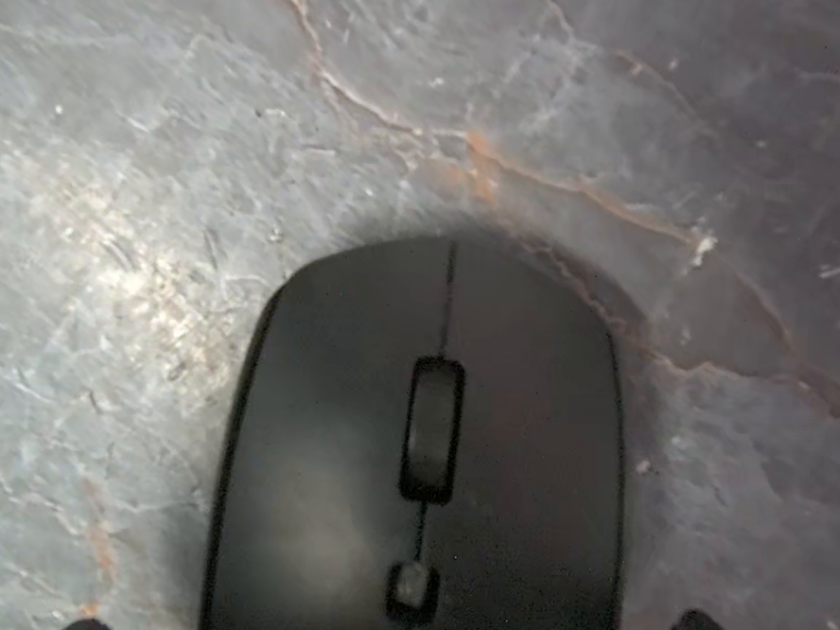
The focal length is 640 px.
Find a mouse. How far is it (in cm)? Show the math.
Pixel: (411, 603)
Edge pixels: (209, 547), (620, 595)
Size in the image = √((620 - 209)² + (595 - 547)²) = 414 px
Physical size ≈ 5.6 cm
Distance from the camera = focal length · physical size / size in the image = 640 · 5.6 / 414 = 8.7 cm
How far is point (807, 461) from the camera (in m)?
0.103
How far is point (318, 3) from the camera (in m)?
0.097
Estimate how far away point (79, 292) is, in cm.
10.6
